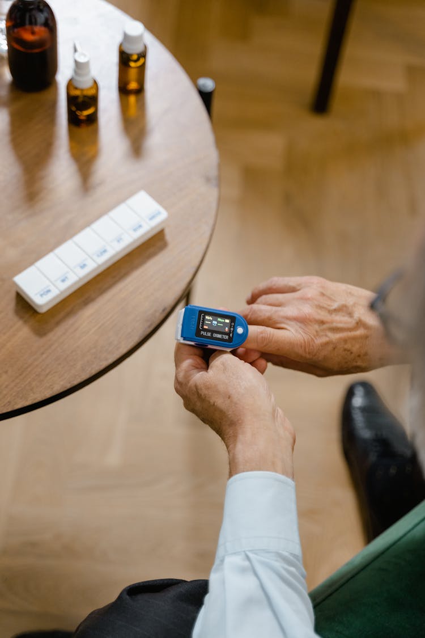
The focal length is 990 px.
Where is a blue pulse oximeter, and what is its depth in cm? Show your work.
Location: (211, 328)
Endpoints: (177, 322), (247, 333)
Size in the image = sqrt((247 - 177)^2 + (333 - 322)^2) = 71 px
Actual size: about 6.3 cm
Depth = focal length * actual size / size in the image = 990 * 6.3 / 71 = 87.8 cm
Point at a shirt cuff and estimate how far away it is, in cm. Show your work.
Location: (259, 515)
Endpoints: (246, 550), (274, 473)
Size in the image = sqrt((274 - 246)^2 + (550 - 473)^2) = 82 px
Actual size: about 6.7 cm
Depth = focal length * actual size / size in the image = 990 * 6.7 / 82 = 80.9 cm
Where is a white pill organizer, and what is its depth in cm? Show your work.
Location: (91, 252)
Endpoints: (24, 298), (158, 205)
Size in the image = sqrt((158 - 24)^2 + (298 - 205)^2) = 163 px
Actual size: about 14.7 cm
Depth = focal length * actual size / size in the image = 990 * 14.7 / 163 = 89.3 cm
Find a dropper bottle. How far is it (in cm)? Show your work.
Location: (82, 92)
Endpoints: (78, 47), (82, 126)
Size in the image = sqrt((82 - 78)^2 + (126 - 47)^2) = 79 px
Actual size: about 7.4 cm
Depth = focal length * actual size / size in the image = 990 * 7.4 / 79 = 92.7 cm
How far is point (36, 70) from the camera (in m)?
0.938
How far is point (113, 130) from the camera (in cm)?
95.3
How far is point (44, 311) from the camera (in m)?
0.864
